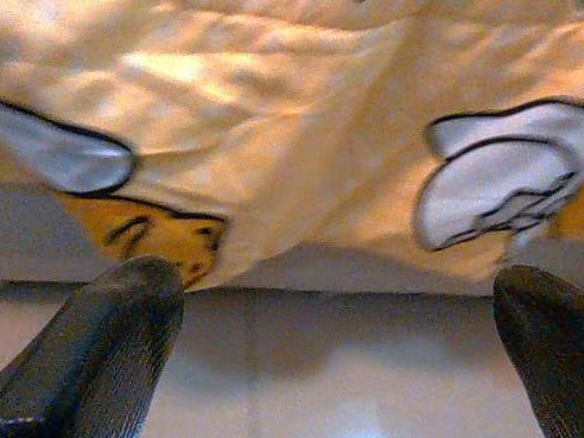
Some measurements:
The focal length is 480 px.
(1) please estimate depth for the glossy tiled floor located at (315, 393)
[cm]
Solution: Depth: 64.3 cm.
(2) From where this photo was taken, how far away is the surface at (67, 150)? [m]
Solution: Roughly 0.284 m.
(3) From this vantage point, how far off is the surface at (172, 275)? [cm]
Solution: The surface at (172, 275) sits about 9.8 cm away.
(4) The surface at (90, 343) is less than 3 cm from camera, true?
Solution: No.
